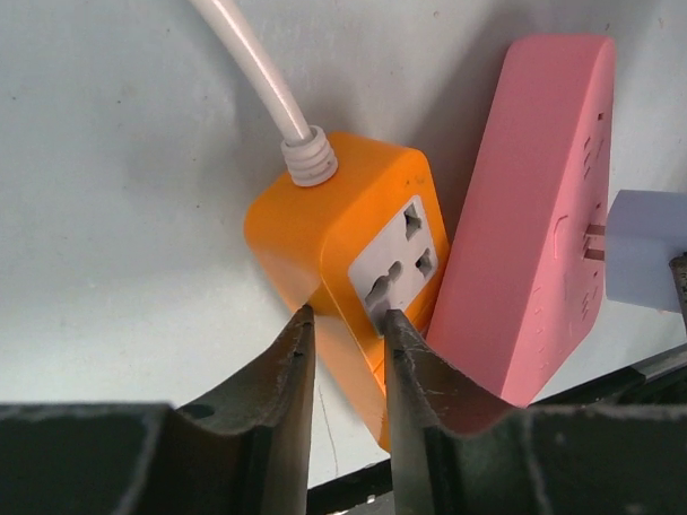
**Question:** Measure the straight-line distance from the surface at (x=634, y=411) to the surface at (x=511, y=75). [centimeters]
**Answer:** About 15.0 cm.

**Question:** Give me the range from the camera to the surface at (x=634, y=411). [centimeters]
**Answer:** 3.3 cm or so.

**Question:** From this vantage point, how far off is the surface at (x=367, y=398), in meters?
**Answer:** 0.167 m, roughly.

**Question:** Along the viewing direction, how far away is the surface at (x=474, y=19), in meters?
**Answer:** The surface at (x=474, y=19) sits about 0.157 m away.

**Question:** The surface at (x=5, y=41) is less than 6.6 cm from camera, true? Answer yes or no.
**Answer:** No

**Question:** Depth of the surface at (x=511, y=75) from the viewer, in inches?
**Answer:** 6.3 in or so.

